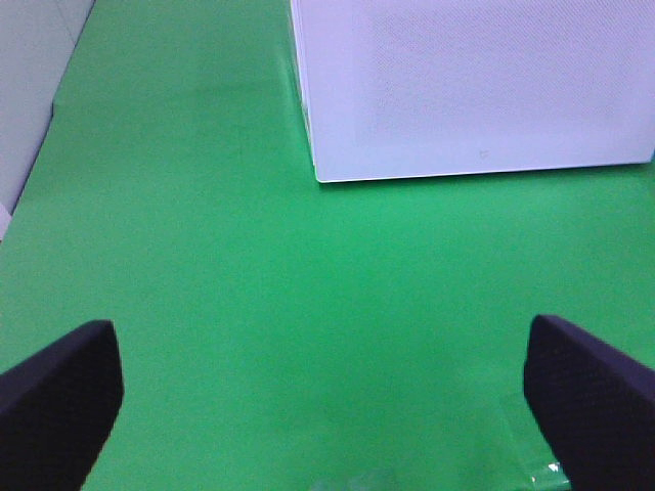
From the lens, point (493, 278) is about 45.5 cm away.
Depth comparison of the pale wall at (32, 82) and point (150, 437): the farther is the pale wall at (32, 82).
Relative to the camera, point (54, 153) sits at a depth of 63.9 cm.
In camera coordinates, point (649, 184) has a depth of 52.0 cm.
A straight line from the pale wall at (32, 82) to point (649, 184) would be 75.1 cm long.
Point (221, 339) appears at a camera distance of 43.4 cm.
Comparing how far point (294, 27) and point (521, 223) are from the camera, the farther is point (521, 223).
Point (521, 223) and point (54, 153) sit about 55.7 cm from each other.
